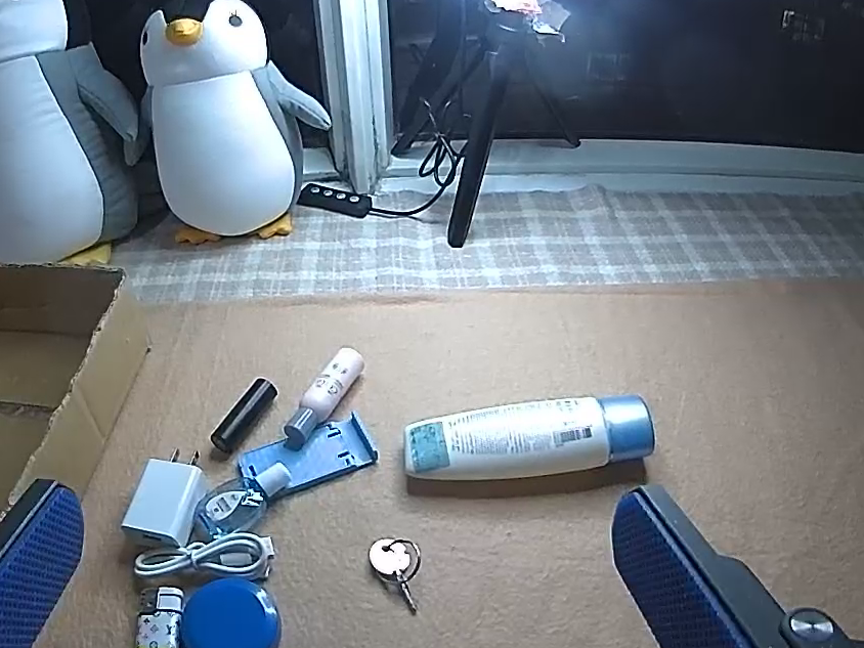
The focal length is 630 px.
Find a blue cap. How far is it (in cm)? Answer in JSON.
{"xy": [631, 426], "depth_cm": 32.7}
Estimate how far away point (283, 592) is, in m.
0.30
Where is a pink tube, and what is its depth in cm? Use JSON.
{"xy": [329, 393], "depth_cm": 38.2}
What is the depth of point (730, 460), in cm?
33.1
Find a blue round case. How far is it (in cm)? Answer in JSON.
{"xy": [231, 629], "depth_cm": 27.6}
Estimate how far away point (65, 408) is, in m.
0.33
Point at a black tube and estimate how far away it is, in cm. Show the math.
Location: (243, 416)
Edge pixels: (213, 454), (271, 382)
Apparent span = √((271 − 213)² + (454 − 382)²) = 92 px
True span ≈ 5.9 cm
Depth = focal length × true span / apparent span = 630 × 5.9 / 92 = 40.4 cm
